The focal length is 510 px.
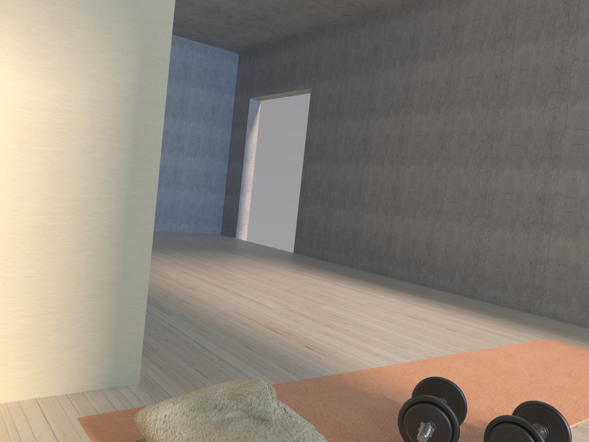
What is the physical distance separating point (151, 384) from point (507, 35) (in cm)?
394

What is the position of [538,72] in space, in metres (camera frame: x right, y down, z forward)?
(1.91, -1.16, 4.01)

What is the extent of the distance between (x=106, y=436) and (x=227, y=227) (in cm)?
639

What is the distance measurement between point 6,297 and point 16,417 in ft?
1.12

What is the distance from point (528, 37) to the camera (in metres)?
4.09

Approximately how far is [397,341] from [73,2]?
2136 mm

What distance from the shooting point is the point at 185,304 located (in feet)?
9.99

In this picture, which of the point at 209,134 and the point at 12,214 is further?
the point at 209,134

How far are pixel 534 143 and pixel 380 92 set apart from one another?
6.00ft

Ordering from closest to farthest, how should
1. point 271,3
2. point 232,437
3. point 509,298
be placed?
point 232,437 < point 509,298 < point 271,3

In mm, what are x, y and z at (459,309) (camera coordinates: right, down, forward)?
(1238, 661, 3820)

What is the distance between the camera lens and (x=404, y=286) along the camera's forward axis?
465cm

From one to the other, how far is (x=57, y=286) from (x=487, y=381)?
1764 mm

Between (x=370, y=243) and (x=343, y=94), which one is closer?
(x=370, y=243)

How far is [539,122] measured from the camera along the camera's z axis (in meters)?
3.98

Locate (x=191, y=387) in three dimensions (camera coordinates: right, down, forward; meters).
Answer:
(-0.36, 0.59, 1.80)

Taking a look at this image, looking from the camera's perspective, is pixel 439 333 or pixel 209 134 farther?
pixel 209 134

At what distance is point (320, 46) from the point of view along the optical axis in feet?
20.3

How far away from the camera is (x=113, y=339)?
67.5 inches

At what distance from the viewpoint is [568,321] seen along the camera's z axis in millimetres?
3724

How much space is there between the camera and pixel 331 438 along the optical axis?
1.53m

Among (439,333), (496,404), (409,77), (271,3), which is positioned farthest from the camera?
(271,3)

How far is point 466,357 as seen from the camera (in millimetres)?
2552
